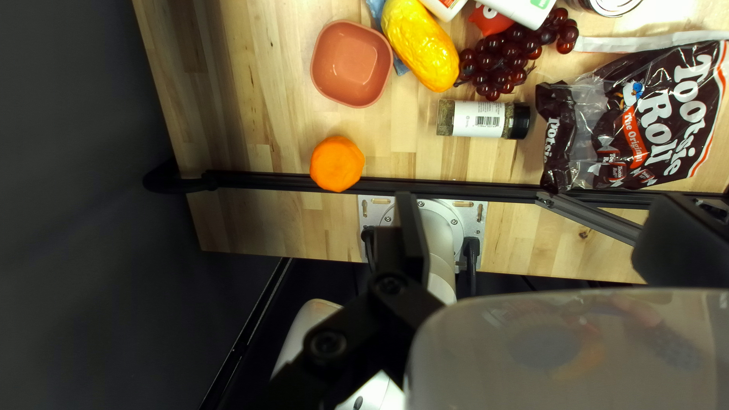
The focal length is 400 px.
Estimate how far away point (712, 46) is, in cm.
40.4
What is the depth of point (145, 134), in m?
0.599
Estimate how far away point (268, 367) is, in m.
0.833
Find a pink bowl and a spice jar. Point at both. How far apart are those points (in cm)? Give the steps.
Pink bowl: pixel (353, 51), depth ~ 49.0 cm
Spice jar: pixel (469, 119), depth ~ 47.4 cm
Offset in the image plane ~ 16.2 cm
Depth offset = 49.0 - 47.4 = 1.6 cm
Distance = sqrt(offset in the image plane**2 + depth offset**2) = sqrt(16.2**2 + 1.6**2) = 16.3 cm
